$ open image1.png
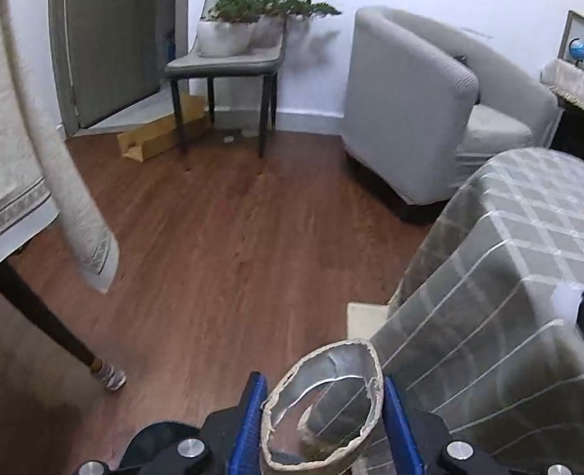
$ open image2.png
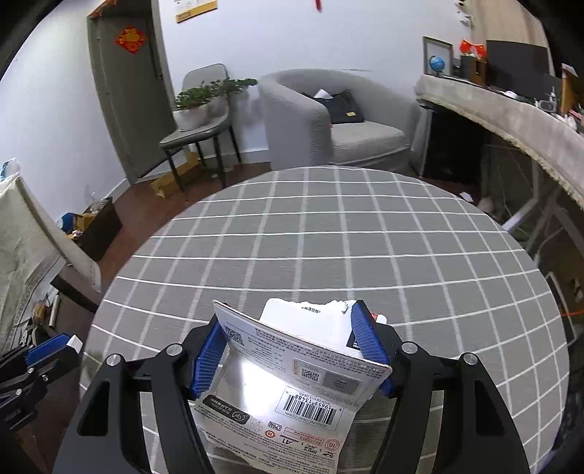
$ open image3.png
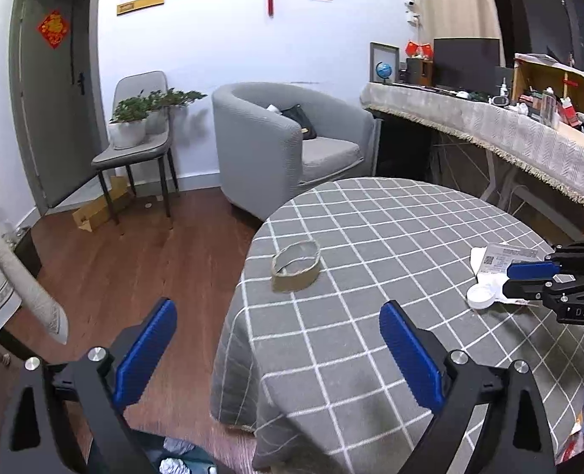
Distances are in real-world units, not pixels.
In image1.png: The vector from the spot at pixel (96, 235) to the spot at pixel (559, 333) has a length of 48.7 centimeters.
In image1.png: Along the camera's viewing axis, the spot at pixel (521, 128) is 104.3 centimeters out.
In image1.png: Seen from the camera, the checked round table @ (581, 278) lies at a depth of 16.7 centimeters.
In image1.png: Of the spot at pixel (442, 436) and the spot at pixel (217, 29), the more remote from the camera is the spot at pixel (217, 29).
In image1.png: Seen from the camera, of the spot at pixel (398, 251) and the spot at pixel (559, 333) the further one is the spot at pixel (398, 251).
